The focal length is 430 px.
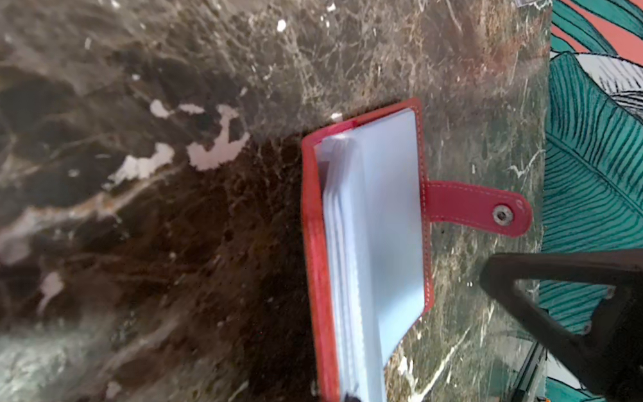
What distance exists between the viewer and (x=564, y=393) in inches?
26.22

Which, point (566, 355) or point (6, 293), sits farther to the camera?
point (566, 355)

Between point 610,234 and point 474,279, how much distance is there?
0.398 metres

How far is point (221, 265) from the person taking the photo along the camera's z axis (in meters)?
0.119

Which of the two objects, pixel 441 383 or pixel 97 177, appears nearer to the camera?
pixel 97 177

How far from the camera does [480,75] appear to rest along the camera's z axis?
302 mm

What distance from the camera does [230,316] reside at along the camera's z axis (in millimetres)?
123

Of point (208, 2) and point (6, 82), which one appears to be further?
point (208, 2)

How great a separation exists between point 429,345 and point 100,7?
23.2cm

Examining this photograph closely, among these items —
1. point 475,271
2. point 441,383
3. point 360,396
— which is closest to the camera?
point 360,396

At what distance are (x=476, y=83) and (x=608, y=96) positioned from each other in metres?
0.407

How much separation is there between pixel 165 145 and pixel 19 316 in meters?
0.042

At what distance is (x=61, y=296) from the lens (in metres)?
0.087

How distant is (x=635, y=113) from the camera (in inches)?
22.14

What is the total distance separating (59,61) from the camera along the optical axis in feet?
0.269

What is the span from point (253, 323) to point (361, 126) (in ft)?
0.257

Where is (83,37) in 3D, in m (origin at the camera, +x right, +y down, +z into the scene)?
(-0.047, -0.030, 0.085)

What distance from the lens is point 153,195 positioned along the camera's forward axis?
0.101 m

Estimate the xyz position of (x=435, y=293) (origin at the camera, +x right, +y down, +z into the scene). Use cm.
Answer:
(6.8, 5.0, 25.7)

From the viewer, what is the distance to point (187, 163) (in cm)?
10.8

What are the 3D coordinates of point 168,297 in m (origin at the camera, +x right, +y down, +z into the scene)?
(-0.037, 0.021, 0.106)

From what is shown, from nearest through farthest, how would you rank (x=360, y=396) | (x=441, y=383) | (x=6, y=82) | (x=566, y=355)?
(x=6, y=82) < (x=360, y=396) < (x=566, y=355) < (x=441, y=383)

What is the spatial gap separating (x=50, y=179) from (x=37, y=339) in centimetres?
2.8
